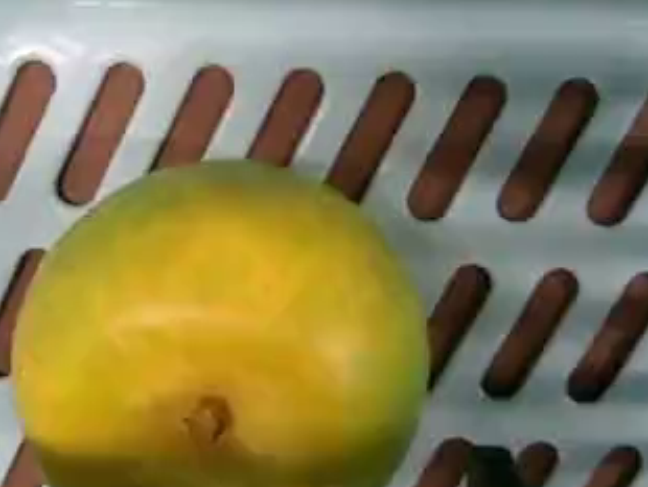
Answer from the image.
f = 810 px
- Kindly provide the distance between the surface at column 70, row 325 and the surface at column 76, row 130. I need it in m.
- ~0.072m
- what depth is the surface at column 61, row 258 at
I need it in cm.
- ~14.8cm
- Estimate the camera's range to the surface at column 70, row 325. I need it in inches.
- ~5.5in
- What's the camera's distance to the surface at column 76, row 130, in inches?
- ~7.7in
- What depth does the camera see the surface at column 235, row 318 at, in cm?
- ~13.6cm
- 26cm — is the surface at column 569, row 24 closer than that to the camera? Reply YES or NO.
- YES
